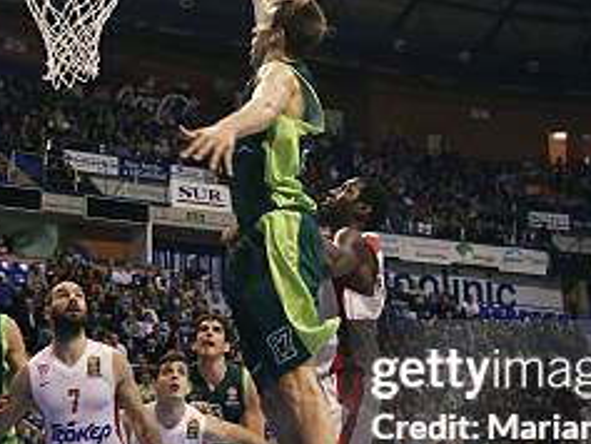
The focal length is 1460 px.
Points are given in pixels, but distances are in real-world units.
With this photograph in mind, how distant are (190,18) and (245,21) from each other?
1.88m

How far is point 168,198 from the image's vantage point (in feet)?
107

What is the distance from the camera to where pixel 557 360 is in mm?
29252

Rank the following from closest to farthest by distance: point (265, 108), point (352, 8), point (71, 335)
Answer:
point (265, 108) < point (71, 335) < point (352, 8)

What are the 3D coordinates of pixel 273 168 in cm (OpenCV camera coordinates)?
(-8, -20, 543)

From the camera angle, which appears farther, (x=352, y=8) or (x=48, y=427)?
(x=352, y=8)

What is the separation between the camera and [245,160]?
5.45 metres

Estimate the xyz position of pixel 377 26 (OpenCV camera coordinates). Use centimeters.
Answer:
(219, -524, 3919)

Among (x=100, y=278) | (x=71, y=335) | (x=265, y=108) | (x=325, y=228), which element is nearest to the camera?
(x=265, y=108)

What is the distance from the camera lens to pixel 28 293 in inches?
999

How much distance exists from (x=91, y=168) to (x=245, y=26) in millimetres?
6814

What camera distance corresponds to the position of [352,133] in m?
41.1

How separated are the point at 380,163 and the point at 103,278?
13.1 metres

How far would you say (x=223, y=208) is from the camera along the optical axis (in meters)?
33.7

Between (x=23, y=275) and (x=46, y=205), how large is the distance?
429 cm

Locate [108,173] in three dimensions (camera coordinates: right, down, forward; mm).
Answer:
(-4172, -1086, 32273)

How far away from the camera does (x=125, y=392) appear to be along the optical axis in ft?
23.4

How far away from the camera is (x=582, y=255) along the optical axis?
39.8m

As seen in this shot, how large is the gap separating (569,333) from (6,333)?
2346 centimetres

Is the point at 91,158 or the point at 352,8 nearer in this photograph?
the point at 91,158

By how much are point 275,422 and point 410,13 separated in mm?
34537

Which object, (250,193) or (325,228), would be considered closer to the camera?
(250,193)

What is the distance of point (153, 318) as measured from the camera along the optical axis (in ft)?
88.9
